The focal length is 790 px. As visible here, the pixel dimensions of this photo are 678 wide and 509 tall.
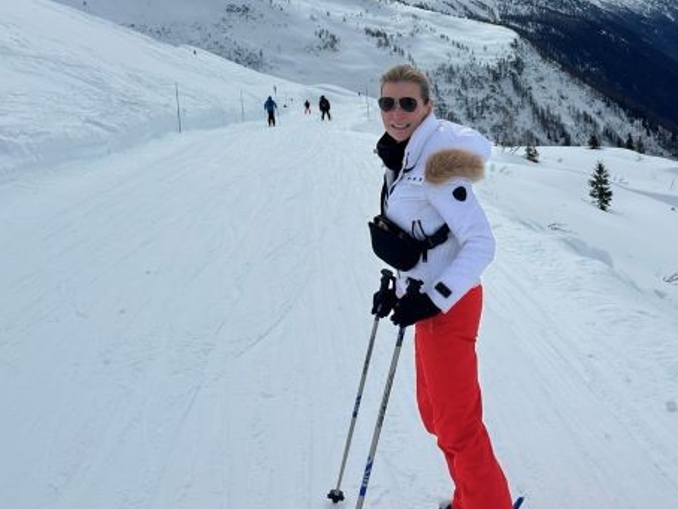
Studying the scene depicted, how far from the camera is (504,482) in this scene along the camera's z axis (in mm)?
4114

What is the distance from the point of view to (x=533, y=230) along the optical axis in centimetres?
1205

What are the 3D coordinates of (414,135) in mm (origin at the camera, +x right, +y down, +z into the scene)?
(399, -626, 4094)

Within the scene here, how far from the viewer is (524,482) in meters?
5.16

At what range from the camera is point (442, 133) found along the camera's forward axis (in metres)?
4.03

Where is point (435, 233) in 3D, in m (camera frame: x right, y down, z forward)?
(0.50, -0.11, 4.02)

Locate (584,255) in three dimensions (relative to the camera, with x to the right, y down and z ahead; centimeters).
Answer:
(345, 4, 1077)

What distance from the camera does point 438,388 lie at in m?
4.07

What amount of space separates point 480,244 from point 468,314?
1.21 ft

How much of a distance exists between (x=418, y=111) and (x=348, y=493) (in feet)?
8.39

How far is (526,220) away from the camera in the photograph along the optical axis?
13549mm

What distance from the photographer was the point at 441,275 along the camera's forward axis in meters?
3.98

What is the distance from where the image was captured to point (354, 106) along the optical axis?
53510 mm

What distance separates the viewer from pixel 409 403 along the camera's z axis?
6.37m
